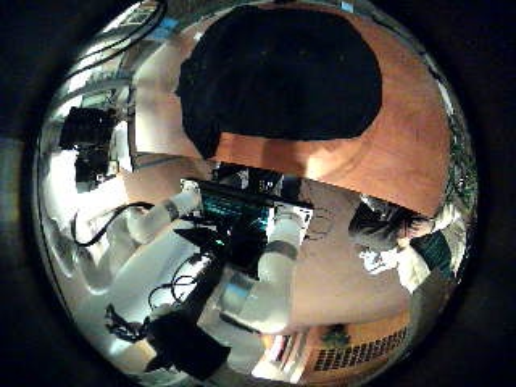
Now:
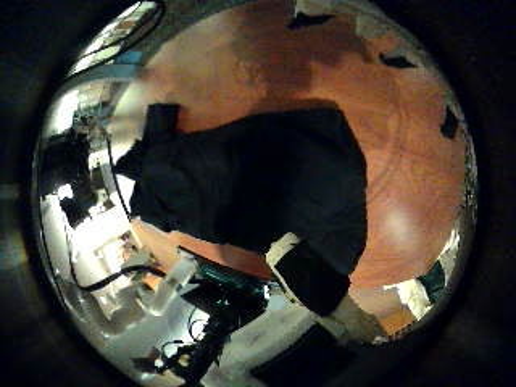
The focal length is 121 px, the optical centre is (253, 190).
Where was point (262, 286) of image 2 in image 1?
[266, 211]
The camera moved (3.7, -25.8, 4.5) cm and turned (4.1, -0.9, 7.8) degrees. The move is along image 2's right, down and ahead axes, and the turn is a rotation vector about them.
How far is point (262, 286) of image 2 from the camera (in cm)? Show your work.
Match in image 1: (266, 211)
Lens distortion: too large to triangulate
Estimated depth ≈ 37.9 cm
